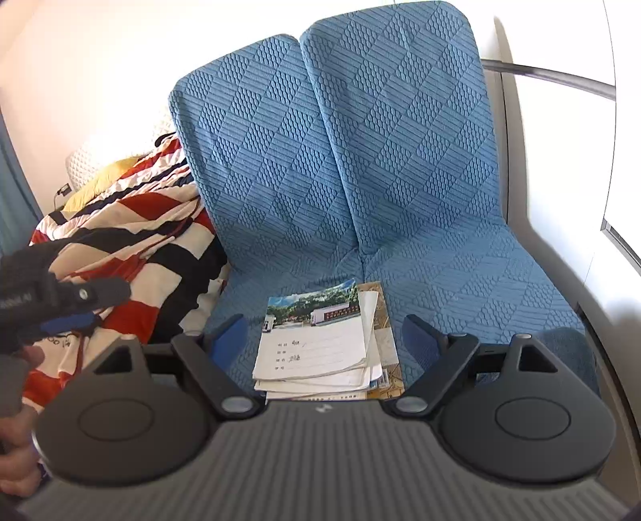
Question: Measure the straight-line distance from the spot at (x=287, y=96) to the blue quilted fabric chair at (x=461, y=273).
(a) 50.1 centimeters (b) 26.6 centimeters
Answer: a

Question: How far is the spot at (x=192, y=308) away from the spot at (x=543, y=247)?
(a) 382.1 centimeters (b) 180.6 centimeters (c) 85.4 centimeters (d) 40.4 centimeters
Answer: c

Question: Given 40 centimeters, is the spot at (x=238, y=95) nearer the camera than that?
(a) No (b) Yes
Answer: a

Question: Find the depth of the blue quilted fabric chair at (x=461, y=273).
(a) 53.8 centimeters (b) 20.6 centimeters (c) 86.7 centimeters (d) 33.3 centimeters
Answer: a

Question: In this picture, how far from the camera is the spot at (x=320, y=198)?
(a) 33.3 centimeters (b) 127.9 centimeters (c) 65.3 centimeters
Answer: c

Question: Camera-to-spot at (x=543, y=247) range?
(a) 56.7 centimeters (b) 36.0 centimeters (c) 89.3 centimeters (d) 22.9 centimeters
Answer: a

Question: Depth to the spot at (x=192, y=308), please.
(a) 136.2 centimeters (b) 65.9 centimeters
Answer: b

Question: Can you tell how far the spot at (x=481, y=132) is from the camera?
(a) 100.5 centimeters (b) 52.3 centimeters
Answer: b

